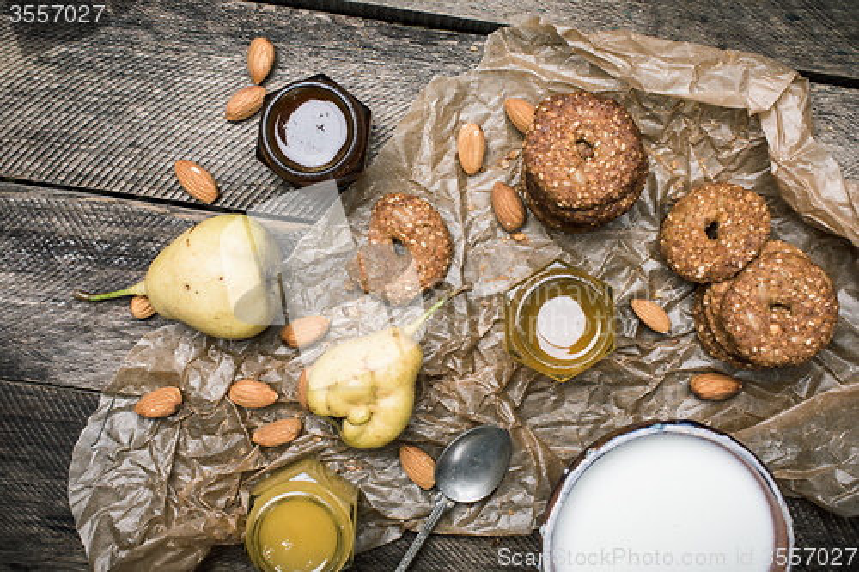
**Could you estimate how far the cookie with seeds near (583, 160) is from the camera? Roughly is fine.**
339 mm

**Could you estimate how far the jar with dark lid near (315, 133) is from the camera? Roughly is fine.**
359 mm

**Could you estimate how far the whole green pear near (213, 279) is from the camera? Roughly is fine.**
345 mm

